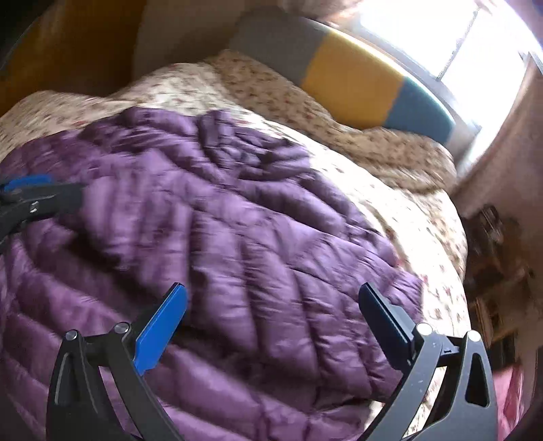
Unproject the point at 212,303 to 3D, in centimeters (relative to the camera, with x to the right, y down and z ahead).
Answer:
(-3.8, 5.0, 12.7)

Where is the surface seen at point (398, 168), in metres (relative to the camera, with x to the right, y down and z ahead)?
(0.558, -0.258, 0.762)

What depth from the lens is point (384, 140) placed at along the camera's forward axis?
0.723 m

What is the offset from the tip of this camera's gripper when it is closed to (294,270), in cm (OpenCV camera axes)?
(1.7, -0.4, 2.7)

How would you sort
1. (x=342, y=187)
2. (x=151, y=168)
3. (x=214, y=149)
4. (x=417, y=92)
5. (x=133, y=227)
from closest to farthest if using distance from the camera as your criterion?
(x=133, y=227) < (x=151, y=168) < (x=214, y=149) < (x=342, y=187) < (x=417, y=92)

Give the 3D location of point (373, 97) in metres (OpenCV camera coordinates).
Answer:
(0.422, -0.532, 0.655)

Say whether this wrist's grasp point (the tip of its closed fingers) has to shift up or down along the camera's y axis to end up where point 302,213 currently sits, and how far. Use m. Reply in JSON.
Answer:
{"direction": "up", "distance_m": 0.052}

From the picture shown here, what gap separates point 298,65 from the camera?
638mm

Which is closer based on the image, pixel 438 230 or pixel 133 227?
pixel 133 227

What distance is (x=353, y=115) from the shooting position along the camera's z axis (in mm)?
709

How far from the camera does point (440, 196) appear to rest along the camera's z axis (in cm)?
68.7

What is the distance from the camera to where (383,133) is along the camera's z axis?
70.3cm

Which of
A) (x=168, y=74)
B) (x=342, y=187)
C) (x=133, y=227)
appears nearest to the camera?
(x=133, y=227)

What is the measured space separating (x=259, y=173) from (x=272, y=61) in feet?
2.366

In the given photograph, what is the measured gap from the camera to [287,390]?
11.9cm

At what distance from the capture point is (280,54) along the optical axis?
2.038 feet

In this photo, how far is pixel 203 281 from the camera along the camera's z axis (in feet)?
0.439

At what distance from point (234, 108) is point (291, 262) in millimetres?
502

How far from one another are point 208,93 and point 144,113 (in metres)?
0.411

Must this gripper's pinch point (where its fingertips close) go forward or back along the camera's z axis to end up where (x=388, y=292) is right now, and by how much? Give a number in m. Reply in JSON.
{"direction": "forward", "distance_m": 0.052}

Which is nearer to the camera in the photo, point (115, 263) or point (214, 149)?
point (115, 263)

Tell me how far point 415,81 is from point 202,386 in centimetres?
114.6

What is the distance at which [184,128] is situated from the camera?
0.763 feet

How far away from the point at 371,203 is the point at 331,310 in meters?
0.250

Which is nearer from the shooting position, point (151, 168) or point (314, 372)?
point (314, 372)

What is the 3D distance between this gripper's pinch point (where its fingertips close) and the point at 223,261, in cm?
4.1

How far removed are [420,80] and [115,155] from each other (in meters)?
1.348
